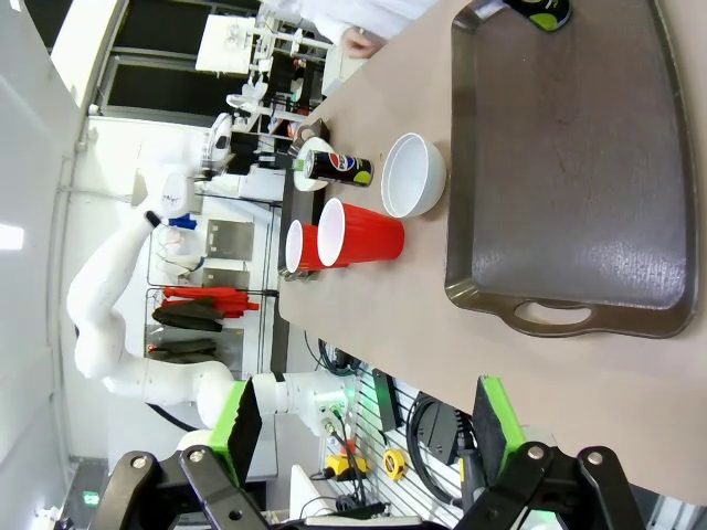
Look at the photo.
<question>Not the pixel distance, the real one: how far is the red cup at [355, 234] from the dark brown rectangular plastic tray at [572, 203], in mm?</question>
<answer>294</answer>
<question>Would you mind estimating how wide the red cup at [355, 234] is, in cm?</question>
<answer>7.7</answer>
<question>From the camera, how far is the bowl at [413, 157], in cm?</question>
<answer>54.4</answer>
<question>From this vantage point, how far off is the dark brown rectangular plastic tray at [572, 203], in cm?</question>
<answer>32.3</answer>
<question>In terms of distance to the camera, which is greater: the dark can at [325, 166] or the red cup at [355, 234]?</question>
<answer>dark can</answer>
